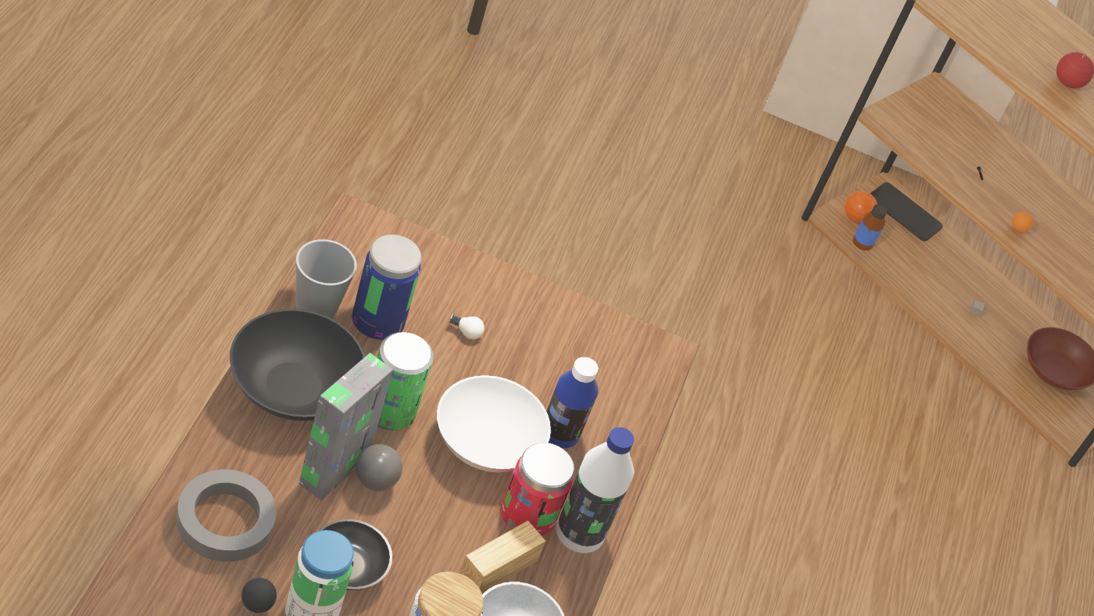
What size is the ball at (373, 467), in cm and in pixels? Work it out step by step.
Real span ≈ 5.5 cm
Endpoints: (355, 467), (402, 467)
Apparent span = 402 - 355 = 47 px
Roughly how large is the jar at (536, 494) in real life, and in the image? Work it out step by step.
Real span ≈ 9.8 cm
Endpoints: (526, 521), (555, 445)
Apparent span = √((555 - 526)² + (521 - 445)²) = 81 px
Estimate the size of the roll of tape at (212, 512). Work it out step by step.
Real span ≈ 11.3 cm
Endpoints: (177, 505), (273, 525)
Apparent span = √((273 - 177)² + (525 - 505)²) = 98 px
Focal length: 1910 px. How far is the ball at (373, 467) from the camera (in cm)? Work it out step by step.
Depth = focal length × real span / apparent span = 1910 × 5.5 / 47 = 223.5 cm
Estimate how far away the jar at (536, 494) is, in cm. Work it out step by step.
Depth = focal length × real span / apparent span = 1910 × 9.8 / 81 = 231.1 cm
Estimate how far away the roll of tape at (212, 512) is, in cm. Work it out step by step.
Depth = focal length × real span / apparent span = 1910 × 11.3 / 98 = 220.2 cm
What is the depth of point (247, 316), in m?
3.50
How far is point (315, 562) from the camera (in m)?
2.09
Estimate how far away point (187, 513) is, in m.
2.22
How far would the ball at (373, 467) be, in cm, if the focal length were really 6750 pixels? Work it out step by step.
Depth = focal length × real span / apparent span = 6750 × 5.5 / 47 = 789.9 cm
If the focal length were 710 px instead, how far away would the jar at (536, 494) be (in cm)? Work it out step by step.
Depth = focal length × real span / apparent span = 710 × 9.8 / 81 = 85.9 cm
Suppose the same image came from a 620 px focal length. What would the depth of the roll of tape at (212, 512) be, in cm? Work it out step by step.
Depth = focal length × real span / apparent span = 620 × 11.3 / 98 = 71.5 cm
